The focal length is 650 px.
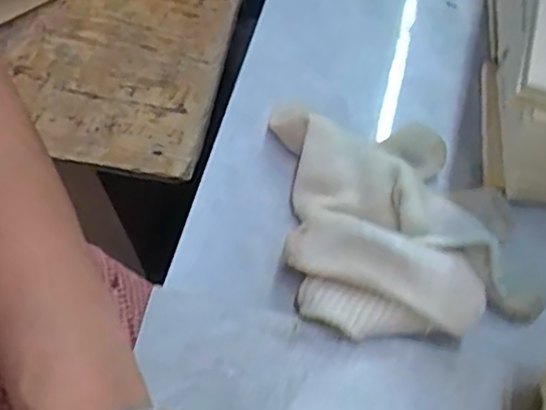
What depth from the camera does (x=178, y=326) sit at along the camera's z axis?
0.277 m

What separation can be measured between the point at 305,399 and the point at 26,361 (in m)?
0.113

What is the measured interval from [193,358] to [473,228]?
131mm

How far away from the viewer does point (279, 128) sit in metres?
0.316

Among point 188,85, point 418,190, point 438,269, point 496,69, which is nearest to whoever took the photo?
point 438,269

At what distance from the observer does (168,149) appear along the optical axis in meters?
0.602

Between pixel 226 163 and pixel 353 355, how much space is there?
11.3cm

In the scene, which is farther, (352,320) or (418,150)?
(418,150)

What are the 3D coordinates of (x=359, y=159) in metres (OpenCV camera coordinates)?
(0.041, -0.021, 0.307)

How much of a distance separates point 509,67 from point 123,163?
369mm

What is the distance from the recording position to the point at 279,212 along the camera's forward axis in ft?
1.009

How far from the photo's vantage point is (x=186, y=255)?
0.983 feet

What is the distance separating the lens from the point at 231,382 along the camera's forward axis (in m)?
0.268

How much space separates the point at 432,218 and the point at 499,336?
59mm

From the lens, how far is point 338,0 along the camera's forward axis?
1.214 ft

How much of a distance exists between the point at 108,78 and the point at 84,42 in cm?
4.5

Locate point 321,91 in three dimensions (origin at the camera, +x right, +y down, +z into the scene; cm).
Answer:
(2.6, -6.0, 34.3)

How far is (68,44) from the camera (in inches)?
25.23

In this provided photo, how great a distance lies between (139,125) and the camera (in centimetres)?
61.2

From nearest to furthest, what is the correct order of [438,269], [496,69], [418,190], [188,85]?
[438,269], [418,190], [496,69], [188,85]

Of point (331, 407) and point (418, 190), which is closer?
point (331, 407)

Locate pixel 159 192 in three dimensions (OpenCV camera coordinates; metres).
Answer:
(-0.106, -0.012, 0.609)

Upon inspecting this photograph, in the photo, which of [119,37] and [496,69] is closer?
[496,69]
